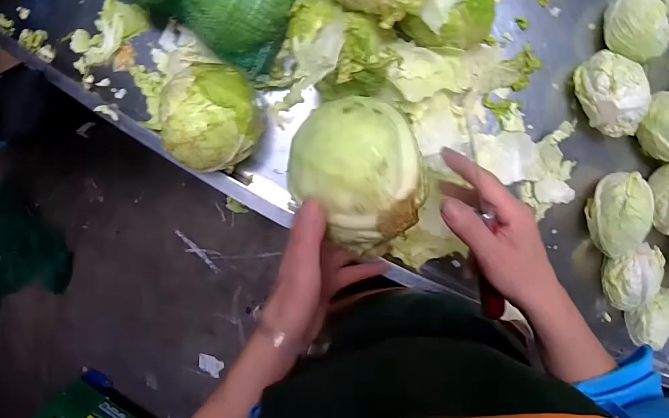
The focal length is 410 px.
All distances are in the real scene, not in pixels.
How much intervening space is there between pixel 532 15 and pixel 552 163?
0.665 feet

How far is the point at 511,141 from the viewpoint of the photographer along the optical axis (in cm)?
48.0

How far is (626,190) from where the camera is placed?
16.49 inches

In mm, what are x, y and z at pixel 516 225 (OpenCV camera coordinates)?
(137, 17, 292)

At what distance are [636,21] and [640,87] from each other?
0.088 meters

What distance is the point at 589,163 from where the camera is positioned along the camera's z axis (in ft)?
1.626

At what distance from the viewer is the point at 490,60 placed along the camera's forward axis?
438 mm

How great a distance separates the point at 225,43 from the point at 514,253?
343 mm

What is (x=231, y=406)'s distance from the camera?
295mm

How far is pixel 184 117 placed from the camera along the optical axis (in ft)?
1.268

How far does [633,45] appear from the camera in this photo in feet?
1.303

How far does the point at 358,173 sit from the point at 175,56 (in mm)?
320

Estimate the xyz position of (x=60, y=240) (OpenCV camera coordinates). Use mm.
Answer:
(-1119, 180, 1430)

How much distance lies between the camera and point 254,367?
0.975 feet

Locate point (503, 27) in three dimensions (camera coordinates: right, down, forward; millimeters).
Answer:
(226, -230, 470)

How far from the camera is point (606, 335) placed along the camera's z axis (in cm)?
57.0
